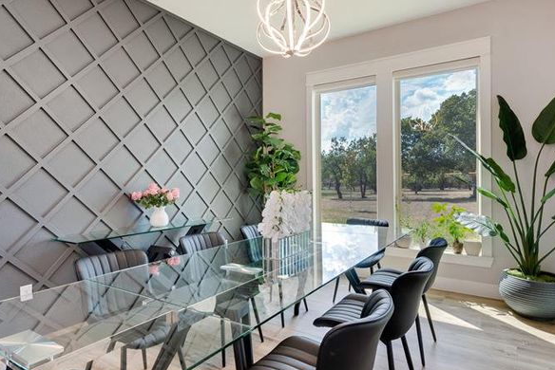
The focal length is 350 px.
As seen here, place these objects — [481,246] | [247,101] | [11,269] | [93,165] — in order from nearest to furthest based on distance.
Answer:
[11,269], [93,165], [481,246], [247,101]

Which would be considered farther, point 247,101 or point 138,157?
point 247,101

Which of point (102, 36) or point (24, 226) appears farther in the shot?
point (102, 36)

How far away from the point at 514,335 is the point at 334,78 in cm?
330

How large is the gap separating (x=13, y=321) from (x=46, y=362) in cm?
51

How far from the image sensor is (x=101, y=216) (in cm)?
318

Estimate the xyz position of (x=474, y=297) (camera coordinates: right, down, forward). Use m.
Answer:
(2.02, 1.15, 3.68)

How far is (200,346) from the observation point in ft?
4.20

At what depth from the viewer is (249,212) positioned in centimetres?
500

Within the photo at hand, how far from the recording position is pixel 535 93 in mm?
3391

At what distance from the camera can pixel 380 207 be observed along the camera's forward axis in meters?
4.30

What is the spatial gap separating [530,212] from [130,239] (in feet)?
12.6

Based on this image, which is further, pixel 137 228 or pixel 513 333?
pixel 137 228

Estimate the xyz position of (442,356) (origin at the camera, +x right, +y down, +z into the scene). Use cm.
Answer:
(115, 120, 252)

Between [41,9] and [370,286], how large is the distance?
10.9ft

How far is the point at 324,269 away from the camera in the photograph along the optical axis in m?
2.14

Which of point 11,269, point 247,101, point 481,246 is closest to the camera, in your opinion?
point 11,269

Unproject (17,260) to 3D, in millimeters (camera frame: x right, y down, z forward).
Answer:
(-1961, 567, 2643)

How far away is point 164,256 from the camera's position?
3239 mm

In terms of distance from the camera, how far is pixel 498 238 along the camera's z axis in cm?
360

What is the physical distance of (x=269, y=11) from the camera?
228 cm

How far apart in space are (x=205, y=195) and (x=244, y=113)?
1.35 meters

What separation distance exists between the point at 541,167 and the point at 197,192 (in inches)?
139
